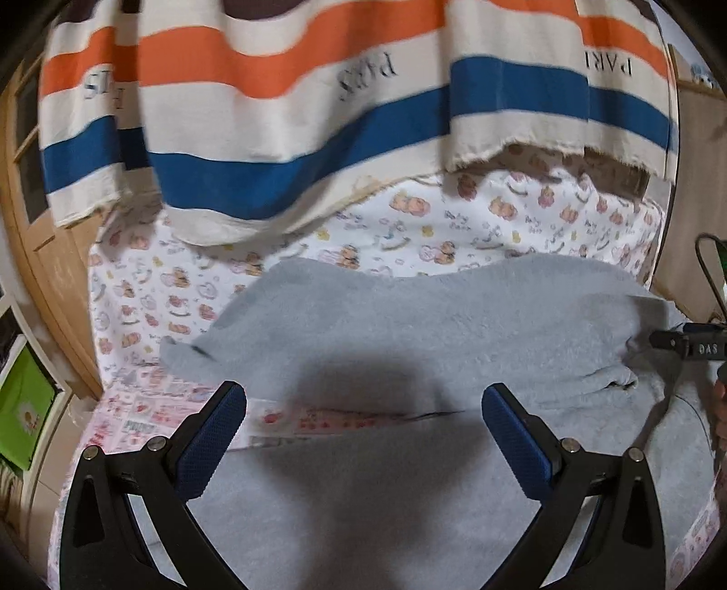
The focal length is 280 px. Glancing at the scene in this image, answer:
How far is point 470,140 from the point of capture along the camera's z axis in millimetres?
224

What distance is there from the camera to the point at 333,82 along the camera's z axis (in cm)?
18.9

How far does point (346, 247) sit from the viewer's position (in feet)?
1.17

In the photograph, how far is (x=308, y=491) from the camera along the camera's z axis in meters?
0.16

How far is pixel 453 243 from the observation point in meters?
0.36

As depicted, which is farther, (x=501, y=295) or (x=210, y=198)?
(x=501, y=295)

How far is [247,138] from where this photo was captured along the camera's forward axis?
0.21 meters

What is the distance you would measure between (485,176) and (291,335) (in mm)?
302

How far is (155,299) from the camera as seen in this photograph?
0.38 metres

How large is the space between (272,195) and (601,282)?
1.667 ft

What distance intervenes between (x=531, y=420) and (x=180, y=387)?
12.91 inches

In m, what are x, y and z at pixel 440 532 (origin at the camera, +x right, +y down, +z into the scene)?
(0.050, 0.147, 0.128)

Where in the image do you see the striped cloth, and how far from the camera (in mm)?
(296, 114), 212 mm

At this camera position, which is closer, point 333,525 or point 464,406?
point 333,525

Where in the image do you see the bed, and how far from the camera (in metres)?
(455, 227), 0.336 metres

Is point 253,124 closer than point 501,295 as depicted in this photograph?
Yes

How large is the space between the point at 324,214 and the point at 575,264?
0.39 meters

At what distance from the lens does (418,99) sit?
0.866ft

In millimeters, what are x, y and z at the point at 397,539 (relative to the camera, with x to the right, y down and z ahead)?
(22, 150, 128)

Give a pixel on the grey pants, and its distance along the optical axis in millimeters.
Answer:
(455,327), 280 millimeters
